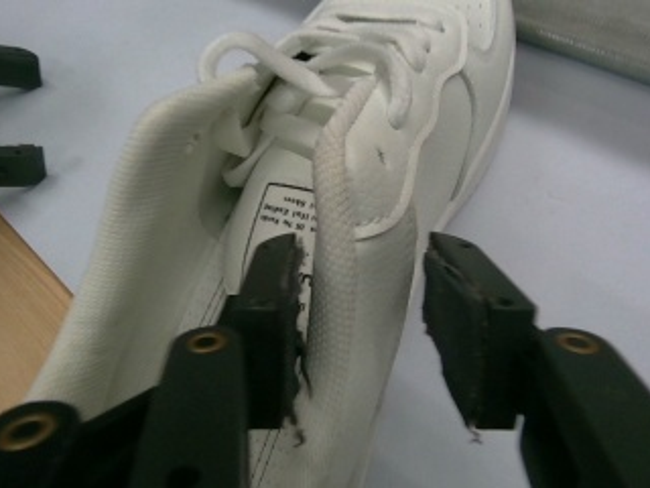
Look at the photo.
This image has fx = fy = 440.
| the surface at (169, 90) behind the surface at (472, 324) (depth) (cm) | 18.6 |
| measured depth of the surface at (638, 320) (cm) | 15.9 |
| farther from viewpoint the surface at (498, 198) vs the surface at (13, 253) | surface at (13, 253) |
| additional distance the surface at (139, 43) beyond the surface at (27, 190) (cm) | 4.2 |
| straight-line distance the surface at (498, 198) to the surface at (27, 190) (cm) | 24.8 |
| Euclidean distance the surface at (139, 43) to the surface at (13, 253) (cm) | 15.3 |
